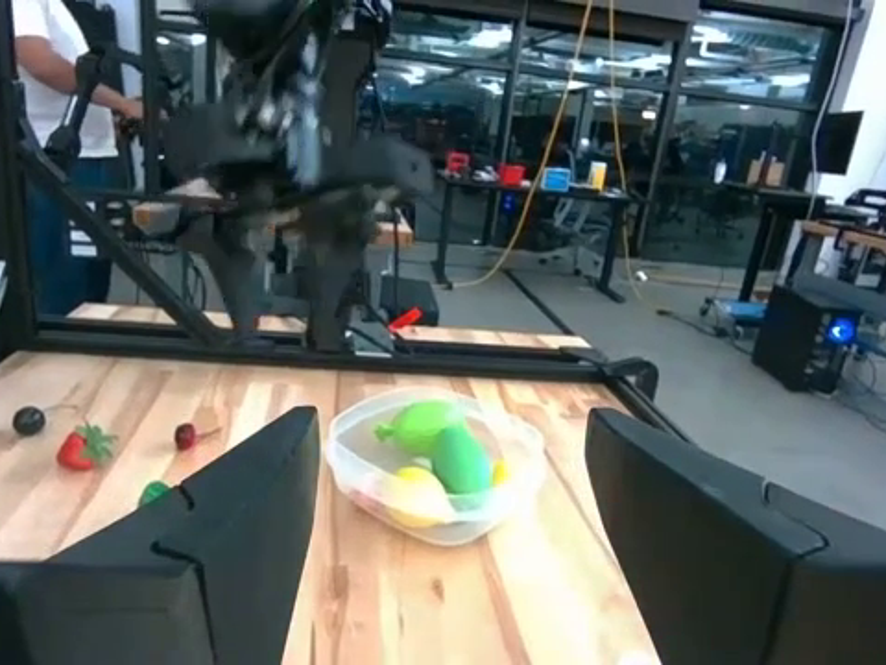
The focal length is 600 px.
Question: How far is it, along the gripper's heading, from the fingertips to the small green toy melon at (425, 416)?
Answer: It's 380mm.

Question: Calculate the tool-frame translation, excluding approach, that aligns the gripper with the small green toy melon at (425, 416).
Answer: Go 2mm to the left and 204mm down.

